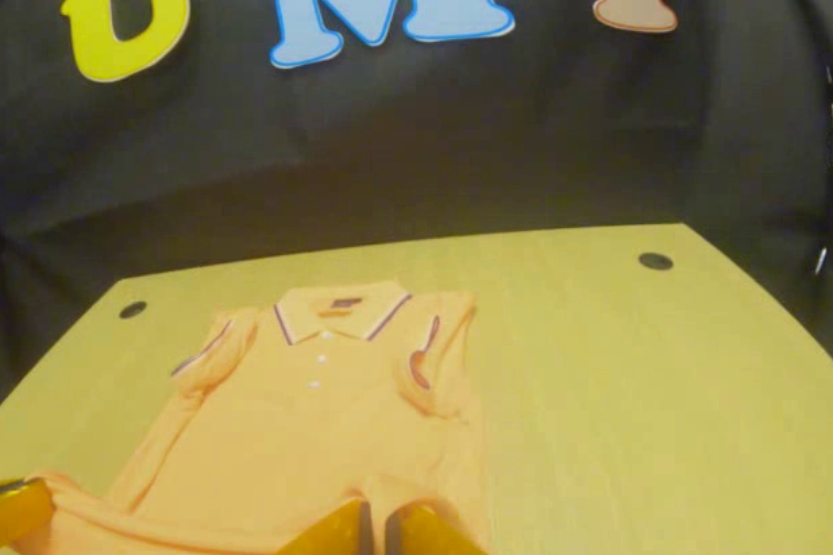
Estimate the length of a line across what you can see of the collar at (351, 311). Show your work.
True size ≈ 15.5 cm
Edge pixels: (276, 318), (398, 308)
Apparent size = √((398 − 276)² + (318 − 308)²) = 122 px
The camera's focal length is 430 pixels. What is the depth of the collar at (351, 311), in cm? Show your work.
Distance = focal length × true size ÷ apparent size = 430 × 15.5 ÷ 122 = 54.6 cm
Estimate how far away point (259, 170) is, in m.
0.629
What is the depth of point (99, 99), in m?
0.541
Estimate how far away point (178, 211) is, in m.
0.682
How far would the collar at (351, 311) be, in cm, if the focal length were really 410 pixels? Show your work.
Distance = focal length × true size ÷ apparent size = 410 × 15.5 ÷ 122 = 52.1 cm
